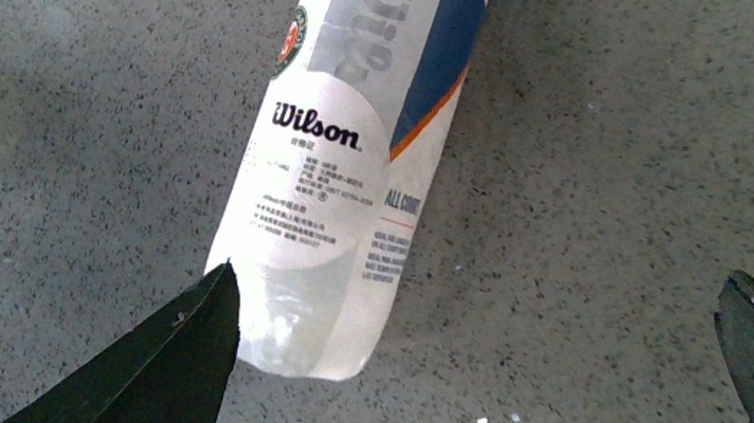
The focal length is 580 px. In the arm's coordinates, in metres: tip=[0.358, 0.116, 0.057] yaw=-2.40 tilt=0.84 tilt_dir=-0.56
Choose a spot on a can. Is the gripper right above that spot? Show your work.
Can: at (350, 133)
Spot straight below the gripper: (543, 304)
Gap right in the picture ≈ -0.058 m
Gap up in the picture ≈ 0.057 m
Picture right, in the arm's axes = (cos(yaw), sin(yaw)) = (cos(-2.40), sin(-2.40)) = (-0.737, -0.675)
Picture up, in the arm's axes = (-sin(yaw), cos(yaw)) = (0.675, -0.737)
Move = gap right × picture right + gap up × picture up = -0.058 × (-0.737, -0.675) + 0.057 × (0.675, -0.737) = (0.081, -0.003) m
Target = tip + move = (0.358, 0.116) + (0.081, -0.003) = (0.439, 0.113) m
Length of the move = √(0.081² + (-0.003)²) = 0.081 m
Lined up (within 0.02 m)? 0.081 ≥ 0.02, so no
